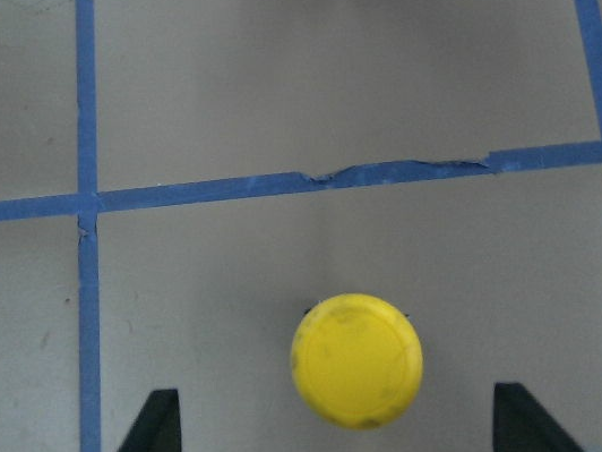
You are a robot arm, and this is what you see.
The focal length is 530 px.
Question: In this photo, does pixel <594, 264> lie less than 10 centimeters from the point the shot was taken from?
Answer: no

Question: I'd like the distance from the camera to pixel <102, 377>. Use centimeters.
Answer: 24.0 centimeters

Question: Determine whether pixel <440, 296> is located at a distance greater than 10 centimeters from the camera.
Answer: yes

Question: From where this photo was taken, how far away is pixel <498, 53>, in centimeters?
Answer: 23.3 centimeters

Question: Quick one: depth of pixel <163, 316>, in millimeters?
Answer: 239 millimeters

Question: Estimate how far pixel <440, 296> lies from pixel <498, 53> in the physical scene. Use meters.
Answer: 0.110 meters

